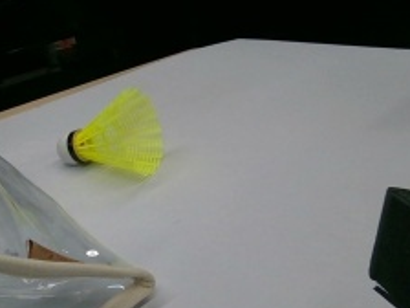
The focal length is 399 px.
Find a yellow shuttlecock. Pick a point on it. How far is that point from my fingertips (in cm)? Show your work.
Where the fingertips would meet: at (183, 228), depth ≈ 11.4 cm
Yellow shuttlecock: at (118, 136), depth ≈ 29.8 cm
Forward = object depth − fingertip depth = 29.8 − 11.4 = 18.4 cm
Right of the fingertips ≈ -3.4 cm
Down from the fingertips ≈ -5.6 cm
Total distance = √(forward² + right² + down²) = √(18.4² + (-3.4)² + (-5.6)²) = 19.5 cm
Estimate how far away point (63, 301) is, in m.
0.192
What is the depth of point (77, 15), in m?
1.465
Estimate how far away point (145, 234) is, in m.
0.237
